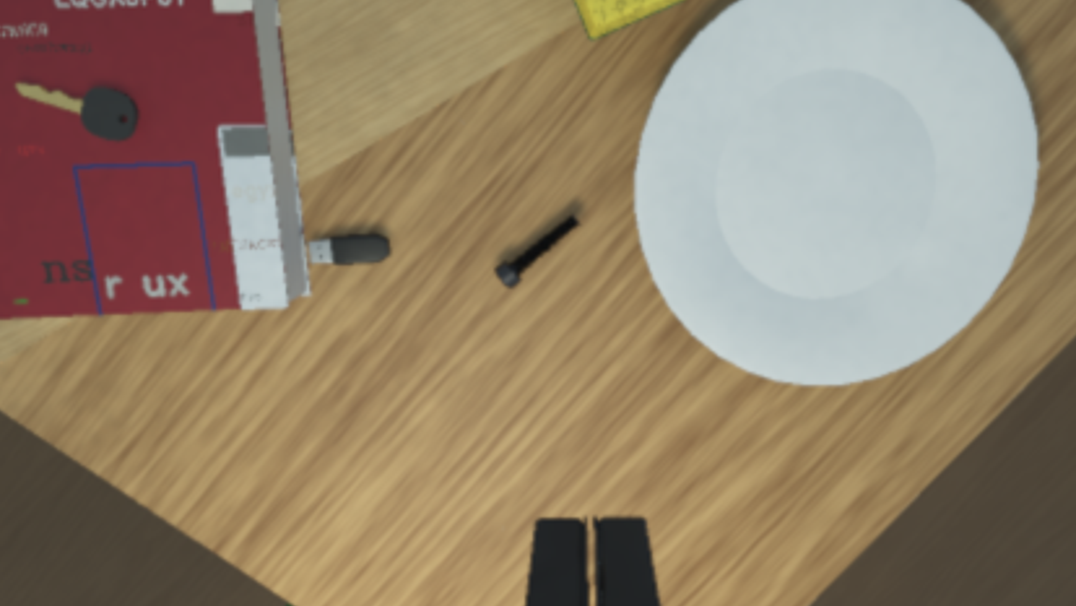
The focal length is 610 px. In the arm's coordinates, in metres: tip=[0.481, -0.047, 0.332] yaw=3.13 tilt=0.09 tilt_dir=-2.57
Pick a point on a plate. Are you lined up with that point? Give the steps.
Plate: at (835, 175)
Where the gripper would land: (553, 294)
Error right in the picture ≈ 0.163 m
Error up in the picture ≈ 0.062 m
Picture right, in the arm's axes = (cos(yaw), sin(yaw)) = (cos(3.13), sin(3.13)) = (-1.000, 0.012)
Picture up, in the arm's axes = (-sin(yaw), cos(yaw)) = (-0.012, -1.000)
Move = error right * picture right + error up * picture up = 0.163 * (-1.000, 0.012) + 0.062 * (-0.012, -1.000) = (-0.164, -0.060) m
Target = tip + move = (0.481, -0.047) + (-0.164, -0.060) = (0.317, -0.107) m
Length of the move = sqrt((-0.164)^2 + (-0.060)^2) = 0.175 m
Lined up (within 0.02 m)? 0.175 >= 0.02, so no
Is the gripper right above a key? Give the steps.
Key: at (94, 110)
Where the gripper would land: (553, 294)
Error right in the picture ≈ -0.211 m
Error up in the picture ≈ 0.104 m
Picture right, in the arm's axes = (cos(yaw), sin(yaw)) = (cos(3.13), sin(3.13)) = (-1.000, 0.012)
Picture up, in the arm's axes = (-sin(yaw), cos(yaw)) = (-0.012, -1.000)
Move = error right * picture right + error up * picture up = -0.211 * (-1.000, 0.012) + 0.104 * (-0.012, -1.000) = (0.210, -0.107) m
Target = tip + move = (0.481, -0.047) + (0.210, -0.107) = (0.691, -0.154) m
Length of the move = sqrt(0.210^2 + (-0.107)^2) = 0.236 m
Lined up (within 0.02 m)? 0.236 >= 0.02, so no
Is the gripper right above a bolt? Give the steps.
Bolt: at (534, 253)
Where the gripper would land: (553, 294)
Error right in the picture ≈ -0.009 m
Error up in the picture ≈ 0.025 m
Picture right, in the arm's axes = (cos(yaw), sin(yaw)) = (cos(3.13), sin(3.13)) = (-1.000, 0.012)
Picture up, in the arm's axes = (-sin(yaw), cos(yaw)) = (-0.012, -1.000)
Move = error right * picture right + error up * picture up = -0.009 * (-1.000, 0.012) + 0.025 * (-0.012, -1.000) = (0.009, -0.025) m
Target = tip + move = (0.481, -0.047) + (0.009, -0.025) = (0.490, -0.072) m
Length of the move = sqrt(0.009^2 + (-0.025)^2) = 0.027 m
Lined up (within 0.02 m)? 0.027 >= 0.02, so no
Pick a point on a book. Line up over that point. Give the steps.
Book: at (84, 3)
Where the gripper would land: (553, 294)
Error right in the picture ≈ -0.211 m
Error up in the picture ≈ 0.152 m
Picture right, in the arm's axes = (cos(yaw), sin(yaw)) = (cos(3.13), sin(3.13)) = (-1.000, 0.012)
Picture up, in the arm's axes = (-sin(yaw), cos(yaw)) = (-0.012, -1.000)
Move = error right * picture right + error up * picture up = -0.211 * (-1.000, 0.012) + 0.152 * (-0.012, -1.000) = (0.209, -0.155) m
Target = tip + move = (0.481, -0.047) + (0.209, -0.155) = (0.690, -0.202) m
Length of the move = sqrt(0.209^2 + (-0.155)^2) = 0.260 m
Lined up already (within 0.02 m)? 0.260 >= 0.02, so no
